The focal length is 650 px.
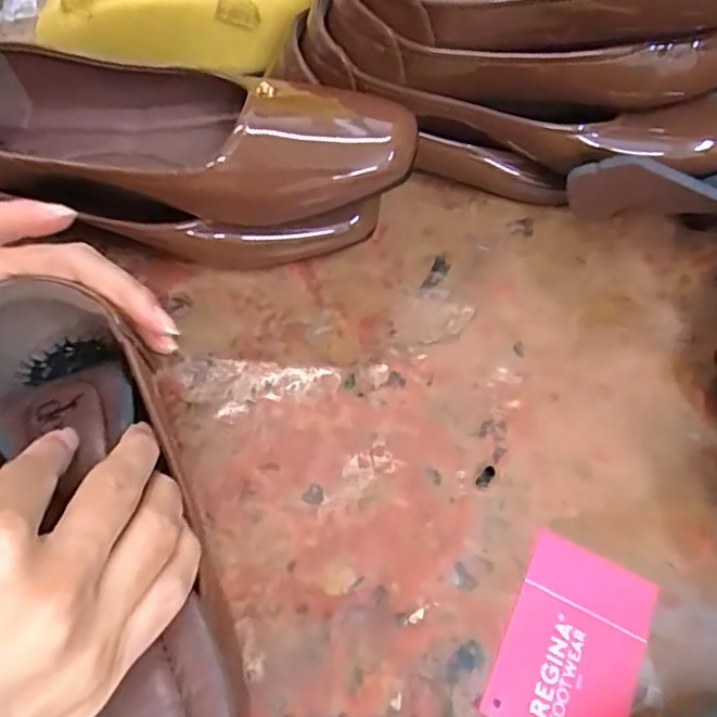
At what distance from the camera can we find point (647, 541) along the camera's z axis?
0.947ft

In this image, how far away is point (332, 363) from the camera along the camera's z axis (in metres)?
0.333

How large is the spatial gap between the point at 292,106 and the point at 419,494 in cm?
19.1

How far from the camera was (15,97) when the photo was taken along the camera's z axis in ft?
1.163

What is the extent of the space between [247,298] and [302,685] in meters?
0.179

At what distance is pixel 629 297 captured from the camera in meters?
0.342

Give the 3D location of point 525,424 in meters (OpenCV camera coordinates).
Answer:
(0.081, 0.030, 0.311)

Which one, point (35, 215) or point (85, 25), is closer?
point (35, 215)

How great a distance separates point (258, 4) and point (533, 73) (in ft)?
0.564

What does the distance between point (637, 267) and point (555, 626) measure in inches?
7.64

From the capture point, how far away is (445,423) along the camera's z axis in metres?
0.316

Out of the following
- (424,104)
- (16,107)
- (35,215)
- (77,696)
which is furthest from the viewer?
(16,107)

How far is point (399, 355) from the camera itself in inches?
13.14

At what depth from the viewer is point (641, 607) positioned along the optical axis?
27.5 centimetres

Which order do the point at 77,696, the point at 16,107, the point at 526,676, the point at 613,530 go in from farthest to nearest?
the point at 16,107, the point at 613,530, the point at 526,676, the point at 77,696

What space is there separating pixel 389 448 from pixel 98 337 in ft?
0.496

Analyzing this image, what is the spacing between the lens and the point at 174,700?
224 mm

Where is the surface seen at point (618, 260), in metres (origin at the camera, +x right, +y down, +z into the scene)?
(0.150, -0.057, 0.356)

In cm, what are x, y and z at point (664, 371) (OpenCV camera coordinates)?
(15.7, 0.6, 32.2)

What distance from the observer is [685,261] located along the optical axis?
350mm

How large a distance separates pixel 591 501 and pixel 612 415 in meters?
0.044

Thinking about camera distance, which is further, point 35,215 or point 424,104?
point 424,104

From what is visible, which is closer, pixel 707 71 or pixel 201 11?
pixel 707 71
